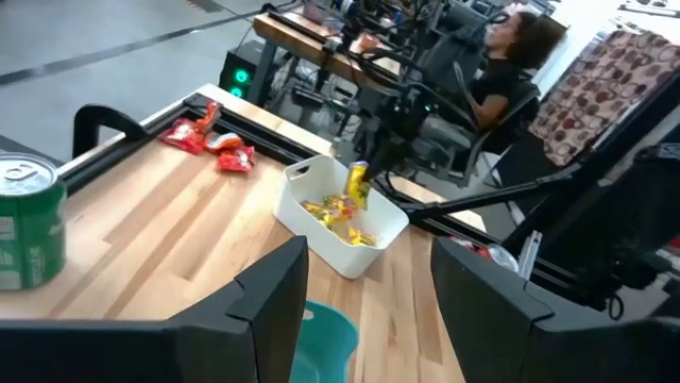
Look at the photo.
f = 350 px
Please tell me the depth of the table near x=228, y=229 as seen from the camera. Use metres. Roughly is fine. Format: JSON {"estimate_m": 0.50}
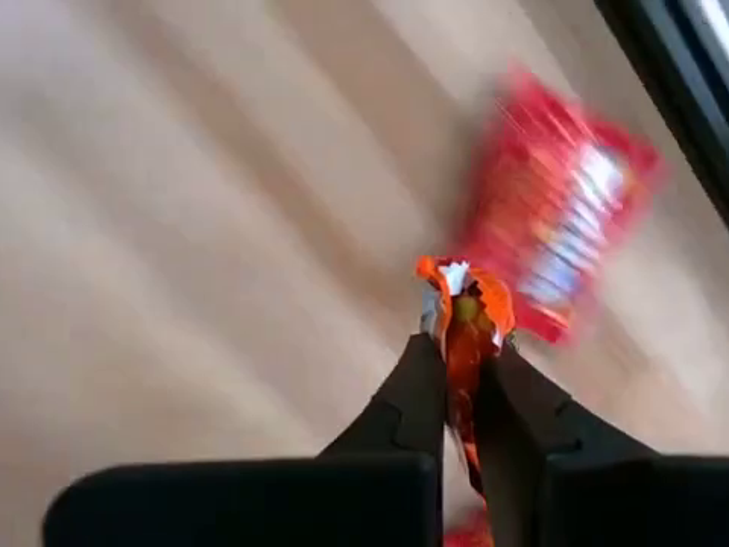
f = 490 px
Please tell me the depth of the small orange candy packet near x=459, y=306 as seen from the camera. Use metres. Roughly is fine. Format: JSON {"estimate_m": 0.10}
